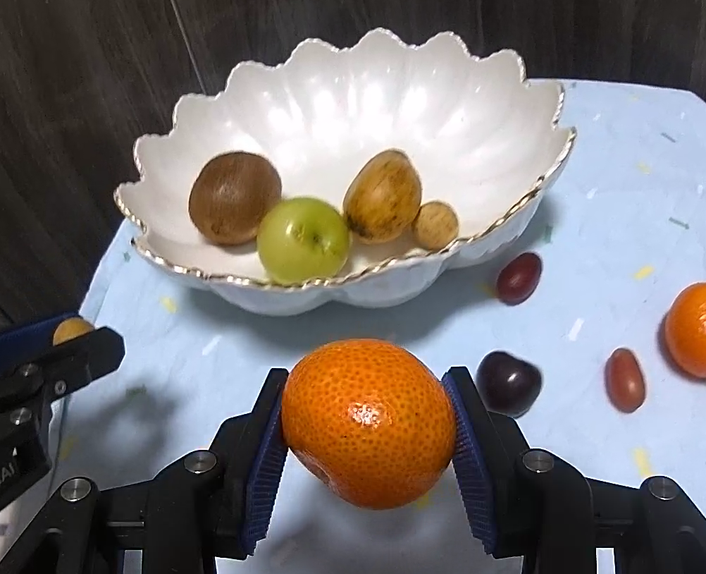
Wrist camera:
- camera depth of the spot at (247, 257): 10 in.
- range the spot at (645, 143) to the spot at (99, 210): 23 in.
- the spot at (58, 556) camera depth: 2 in.
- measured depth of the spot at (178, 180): 11 in.
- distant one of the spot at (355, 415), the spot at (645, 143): The spot at (645, 143).
